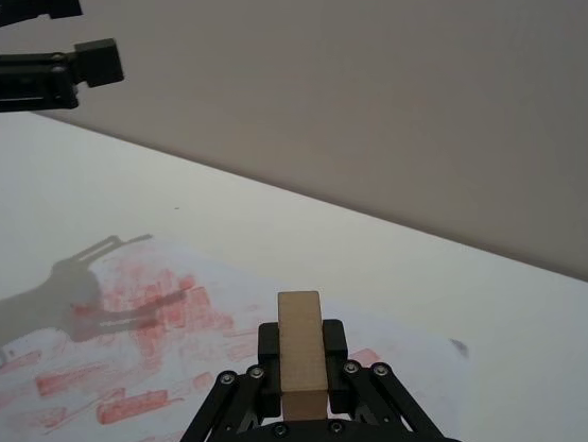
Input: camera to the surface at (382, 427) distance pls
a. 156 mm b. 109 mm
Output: b.
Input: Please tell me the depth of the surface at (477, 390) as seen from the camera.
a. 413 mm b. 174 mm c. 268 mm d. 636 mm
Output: c.
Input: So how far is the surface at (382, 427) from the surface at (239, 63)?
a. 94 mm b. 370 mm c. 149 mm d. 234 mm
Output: b.
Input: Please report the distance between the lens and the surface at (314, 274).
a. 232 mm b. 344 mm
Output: b.
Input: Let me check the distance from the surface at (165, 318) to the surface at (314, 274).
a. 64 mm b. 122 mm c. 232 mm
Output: b.
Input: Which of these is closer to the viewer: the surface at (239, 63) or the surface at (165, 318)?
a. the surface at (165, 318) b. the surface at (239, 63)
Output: a.
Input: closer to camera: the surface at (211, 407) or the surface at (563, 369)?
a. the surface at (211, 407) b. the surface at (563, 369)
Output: a.
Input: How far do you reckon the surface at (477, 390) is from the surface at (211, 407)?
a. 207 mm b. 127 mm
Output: a.
